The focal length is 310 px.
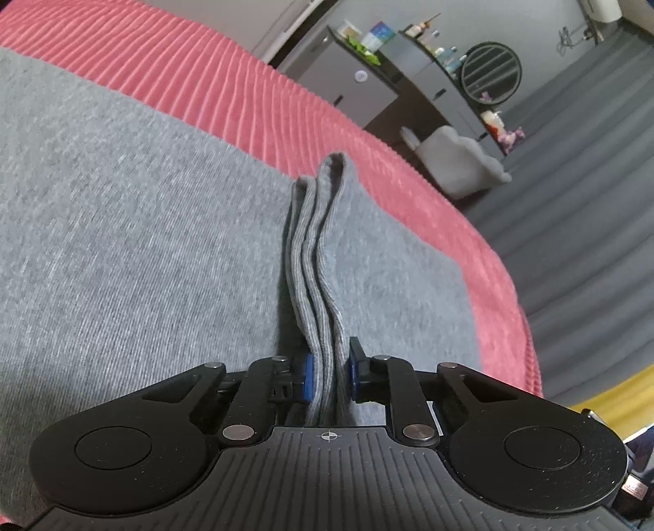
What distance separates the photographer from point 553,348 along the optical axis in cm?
101.7

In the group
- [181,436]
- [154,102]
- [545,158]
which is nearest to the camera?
[181,436]

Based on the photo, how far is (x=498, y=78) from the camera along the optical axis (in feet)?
4.508

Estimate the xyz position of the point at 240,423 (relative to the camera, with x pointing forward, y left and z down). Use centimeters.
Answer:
(6.7, 2.1, 3.5)

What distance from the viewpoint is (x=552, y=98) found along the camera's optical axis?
129.6cm

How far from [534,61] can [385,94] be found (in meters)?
1.178

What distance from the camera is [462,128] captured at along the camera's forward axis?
1342mm

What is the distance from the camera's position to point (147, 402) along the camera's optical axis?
0.219 feet

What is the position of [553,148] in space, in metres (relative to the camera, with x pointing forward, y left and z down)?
(1.247, -1.231, -0.701)

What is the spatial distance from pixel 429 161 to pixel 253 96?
1.214 metres

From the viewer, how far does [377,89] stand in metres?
1.160

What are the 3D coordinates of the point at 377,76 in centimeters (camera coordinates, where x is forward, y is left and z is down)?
(111.4, -21.0, -86.3)

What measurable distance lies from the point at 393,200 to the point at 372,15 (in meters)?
1.399

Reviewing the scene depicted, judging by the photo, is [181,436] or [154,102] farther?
[154,102]

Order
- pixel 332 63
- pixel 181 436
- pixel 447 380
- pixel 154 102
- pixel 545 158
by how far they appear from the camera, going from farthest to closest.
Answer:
pixel 545 158 > pixel 332 63 > pixel 154 102 > pixel 447 380 > pixel 181 436

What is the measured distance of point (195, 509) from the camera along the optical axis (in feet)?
0.131

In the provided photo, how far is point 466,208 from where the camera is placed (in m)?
1.600

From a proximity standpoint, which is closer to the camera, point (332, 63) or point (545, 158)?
point (332, 63)

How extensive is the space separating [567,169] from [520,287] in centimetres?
69.6

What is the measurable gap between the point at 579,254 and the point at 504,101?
3.707ft

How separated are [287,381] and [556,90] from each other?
223.7 cm

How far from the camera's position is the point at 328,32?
1068mm

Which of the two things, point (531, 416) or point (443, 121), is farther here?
point (443, 121)
